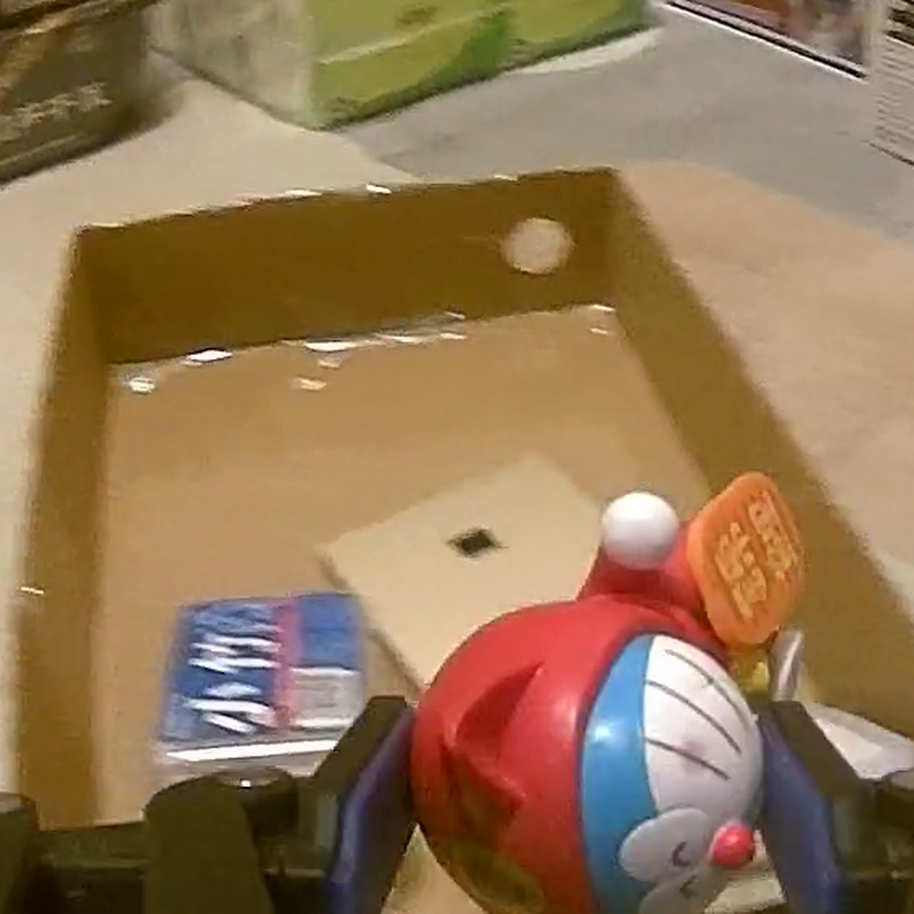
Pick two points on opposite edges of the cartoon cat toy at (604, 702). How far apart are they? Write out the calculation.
True size ≈ 4.1 cm
Opposite edges: (517, 610), (750, 858)
Size in pixels = √((750 − 517)² + (858 − 610)²) = 340 px
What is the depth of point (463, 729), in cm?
13.5
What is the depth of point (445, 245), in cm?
46.9
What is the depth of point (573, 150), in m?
0.62
